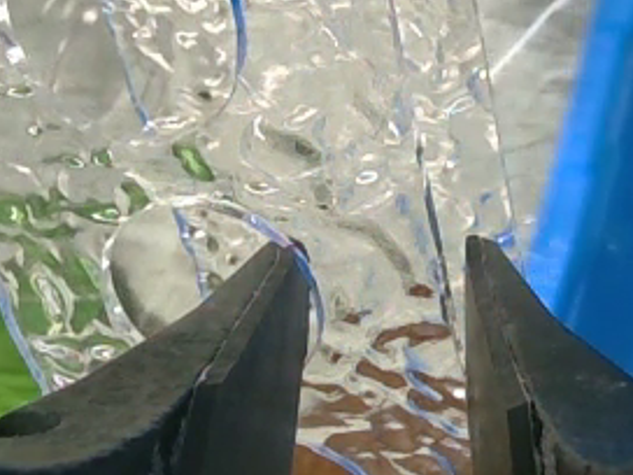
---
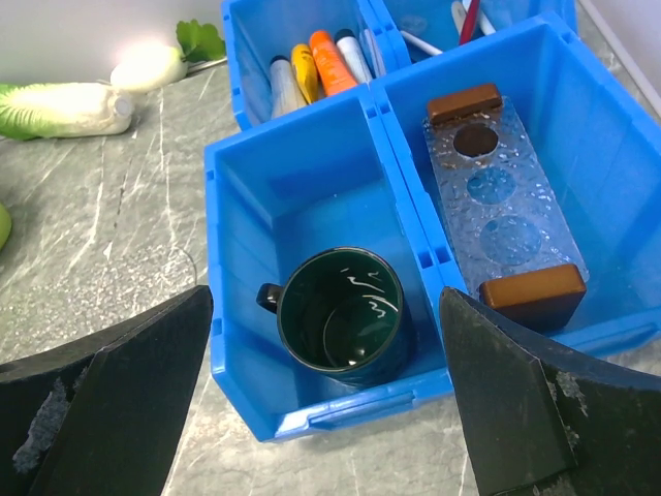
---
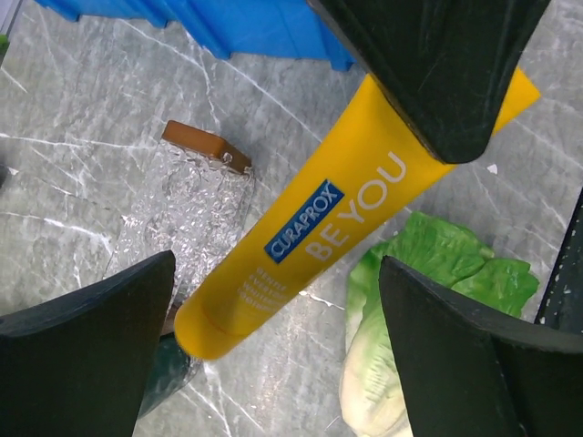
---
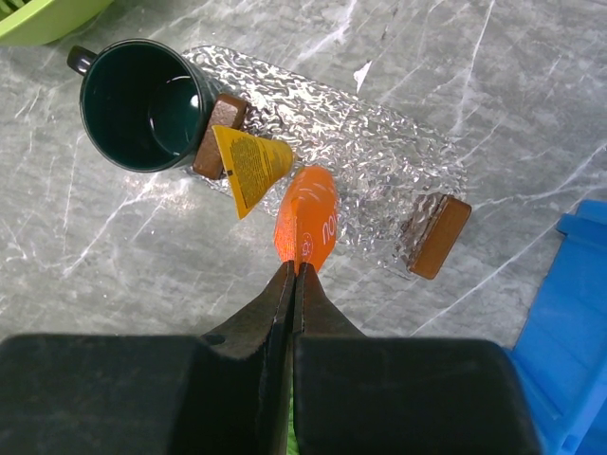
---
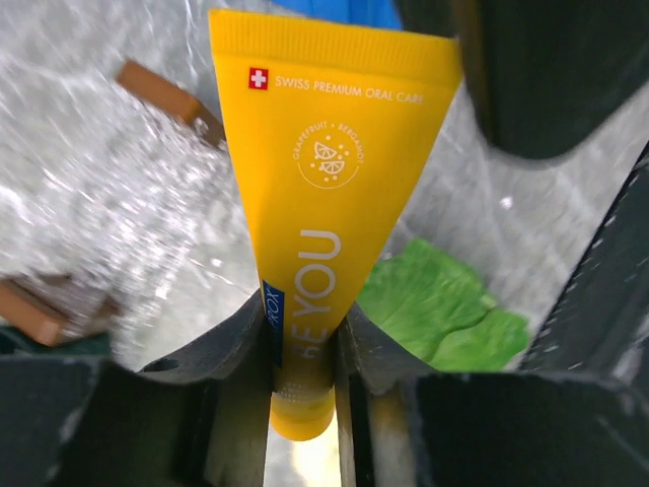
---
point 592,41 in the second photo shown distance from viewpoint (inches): 17.2
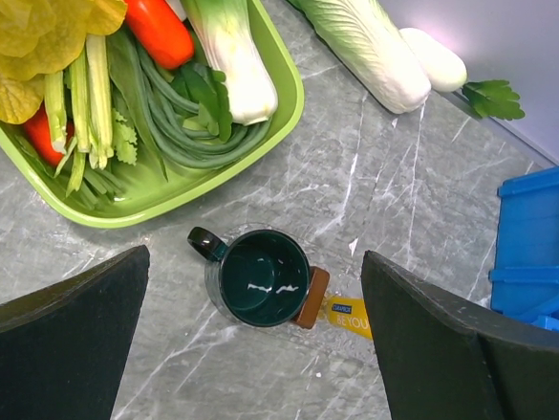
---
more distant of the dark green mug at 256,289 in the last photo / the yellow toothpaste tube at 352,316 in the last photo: dark green mug
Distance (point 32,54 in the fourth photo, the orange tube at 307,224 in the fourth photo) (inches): 13.8
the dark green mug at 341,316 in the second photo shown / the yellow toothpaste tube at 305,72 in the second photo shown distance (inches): 11.0
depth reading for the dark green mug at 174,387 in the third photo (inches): 13.6
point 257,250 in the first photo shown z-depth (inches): 5.6
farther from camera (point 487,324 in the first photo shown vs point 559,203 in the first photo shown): point 559,203 in the first photo shown
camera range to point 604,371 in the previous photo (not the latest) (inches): 12.1
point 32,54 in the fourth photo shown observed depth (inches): 13.5
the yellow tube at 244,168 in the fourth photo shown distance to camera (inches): 7.7
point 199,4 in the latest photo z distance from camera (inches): 13.8
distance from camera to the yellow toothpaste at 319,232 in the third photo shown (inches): 4.4
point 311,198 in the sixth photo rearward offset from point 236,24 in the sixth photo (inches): 4.3
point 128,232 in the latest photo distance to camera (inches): 15.2
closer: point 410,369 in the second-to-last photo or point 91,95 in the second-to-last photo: point 410,369 in the second-to-last photo
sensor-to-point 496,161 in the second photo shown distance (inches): 12.2
